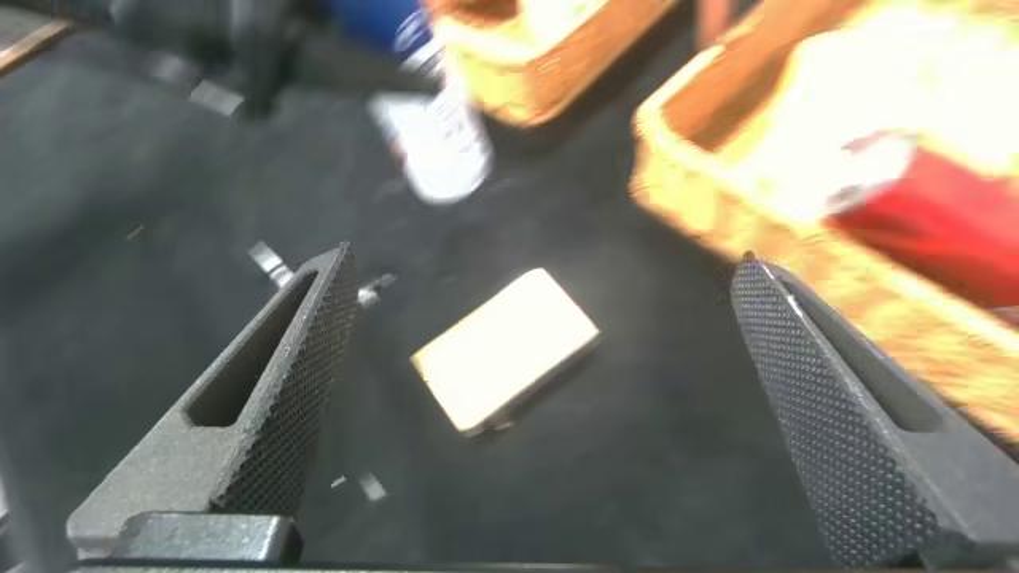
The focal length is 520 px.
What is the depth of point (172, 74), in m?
0.223
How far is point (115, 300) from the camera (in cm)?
42.3
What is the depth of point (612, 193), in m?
0.385
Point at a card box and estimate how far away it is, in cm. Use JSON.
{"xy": [508, 346], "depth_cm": 32.5}
